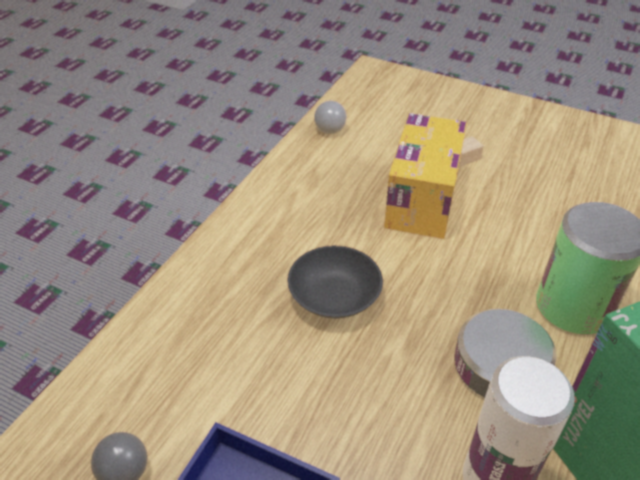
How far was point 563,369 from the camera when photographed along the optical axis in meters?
0.598

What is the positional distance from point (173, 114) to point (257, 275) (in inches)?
55.57

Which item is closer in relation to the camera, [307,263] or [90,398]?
[90,398]

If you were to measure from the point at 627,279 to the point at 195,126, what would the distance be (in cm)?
154.4

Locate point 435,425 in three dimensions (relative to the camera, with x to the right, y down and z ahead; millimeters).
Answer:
(98, 158, 557)

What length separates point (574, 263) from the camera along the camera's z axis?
57.3cm

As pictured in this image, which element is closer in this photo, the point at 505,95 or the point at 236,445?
the point at 236,445

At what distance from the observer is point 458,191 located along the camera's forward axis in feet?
2.554

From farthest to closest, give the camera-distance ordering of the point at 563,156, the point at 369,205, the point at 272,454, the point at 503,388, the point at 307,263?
the point at 563,156
the point at 369,205
the point at 307,263
the point at 272,454
the point at 503,388

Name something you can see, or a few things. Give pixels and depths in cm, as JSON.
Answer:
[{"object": "can", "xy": [589, 266], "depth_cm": 56.3}, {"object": "ball", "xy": [330, 117], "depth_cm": 83.1}]

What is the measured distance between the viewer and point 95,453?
0.498 m

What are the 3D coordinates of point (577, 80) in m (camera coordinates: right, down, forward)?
(0.832, -0.516, 2.120)

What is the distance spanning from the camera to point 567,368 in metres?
0.599

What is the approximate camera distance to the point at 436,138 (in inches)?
28.50

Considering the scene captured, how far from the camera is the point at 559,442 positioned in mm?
529

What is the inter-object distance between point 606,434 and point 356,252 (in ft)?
0.954

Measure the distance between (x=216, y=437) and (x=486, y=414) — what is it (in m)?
0.218

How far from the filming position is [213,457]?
1.747 feet
